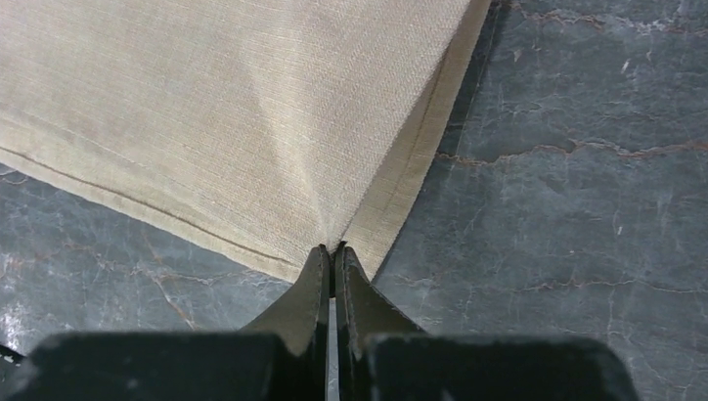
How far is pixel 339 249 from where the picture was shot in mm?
139

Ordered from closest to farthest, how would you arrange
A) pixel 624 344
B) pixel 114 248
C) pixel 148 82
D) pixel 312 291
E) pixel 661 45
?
1. pixel 312 291
2. pixel 661 45
3. pixel 624 344
4. pixel 148 82
5. pixel 114 248

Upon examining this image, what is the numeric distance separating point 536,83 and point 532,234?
62 mm

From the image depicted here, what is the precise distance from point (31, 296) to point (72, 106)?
126mm

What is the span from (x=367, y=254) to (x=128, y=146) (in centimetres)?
13.9

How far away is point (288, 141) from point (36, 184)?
0.163 meters

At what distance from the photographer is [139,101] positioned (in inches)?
8.44

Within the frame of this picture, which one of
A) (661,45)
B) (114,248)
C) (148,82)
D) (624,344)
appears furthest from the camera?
(114,248)

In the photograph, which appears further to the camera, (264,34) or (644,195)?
(264,34)

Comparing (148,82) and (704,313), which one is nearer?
(704,313)

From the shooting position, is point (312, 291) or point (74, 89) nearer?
point (312, 291)

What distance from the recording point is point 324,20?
0.600 ft

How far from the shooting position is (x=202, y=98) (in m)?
0.206

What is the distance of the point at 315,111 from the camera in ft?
0.612

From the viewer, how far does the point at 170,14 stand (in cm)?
20.2

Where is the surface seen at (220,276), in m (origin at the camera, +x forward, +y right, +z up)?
(0.222, -0.071, -0.040)

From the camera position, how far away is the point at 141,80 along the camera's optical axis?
21.2cm

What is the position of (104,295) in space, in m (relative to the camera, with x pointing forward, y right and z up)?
(0.242, -0.148, -0.056)

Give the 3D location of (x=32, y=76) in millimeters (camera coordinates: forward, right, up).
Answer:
(226, -177, 68)

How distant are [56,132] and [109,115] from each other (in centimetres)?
3.9

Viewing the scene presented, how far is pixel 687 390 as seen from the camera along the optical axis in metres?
0.181

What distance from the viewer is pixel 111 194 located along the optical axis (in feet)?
0.749

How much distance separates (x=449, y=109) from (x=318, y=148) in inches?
2.29
